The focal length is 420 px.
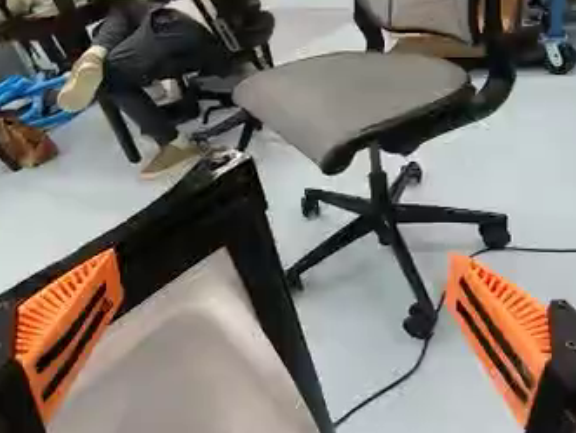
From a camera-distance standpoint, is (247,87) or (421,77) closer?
(421,77)

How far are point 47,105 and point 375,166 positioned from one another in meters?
2.823

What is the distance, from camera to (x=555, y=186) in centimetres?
131.7

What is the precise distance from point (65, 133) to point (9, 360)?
304.5cm

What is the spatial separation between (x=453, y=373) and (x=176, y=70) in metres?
1.406

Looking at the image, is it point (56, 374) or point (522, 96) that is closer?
point (56, 374)

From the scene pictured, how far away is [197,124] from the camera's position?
7.840 feet

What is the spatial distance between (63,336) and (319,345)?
98.7cm

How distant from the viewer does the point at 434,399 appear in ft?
3.001

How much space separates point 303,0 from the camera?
4.461 m

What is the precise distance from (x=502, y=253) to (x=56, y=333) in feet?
4.033

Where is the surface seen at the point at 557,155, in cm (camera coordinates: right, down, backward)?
(93.3, -21.2, -143.0)

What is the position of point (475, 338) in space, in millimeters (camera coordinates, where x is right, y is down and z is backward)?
(71, 46, -163)

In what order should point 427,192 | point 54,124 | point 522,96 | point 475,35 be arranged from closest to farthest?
point 475,35 → point 427,192 → point 522,96 → point 54,124

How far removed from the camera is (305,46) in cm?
315.3

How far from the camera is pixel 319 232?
4.577ft

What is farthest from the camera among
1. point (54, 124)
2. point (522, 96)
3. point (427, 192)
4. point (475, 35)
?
point (54, 124)

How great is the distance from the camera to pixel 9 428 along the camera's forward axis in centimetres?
11.7

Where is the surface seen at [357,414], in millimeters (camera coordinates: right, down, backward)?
(147, 418, -928)

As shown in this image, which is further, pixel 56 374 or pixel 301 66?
pixel 301 66

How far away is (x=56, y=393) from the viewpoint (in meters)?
0.138

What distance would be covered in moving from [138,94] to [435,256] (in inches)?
52.95

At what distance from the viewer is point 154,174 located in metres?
1.966
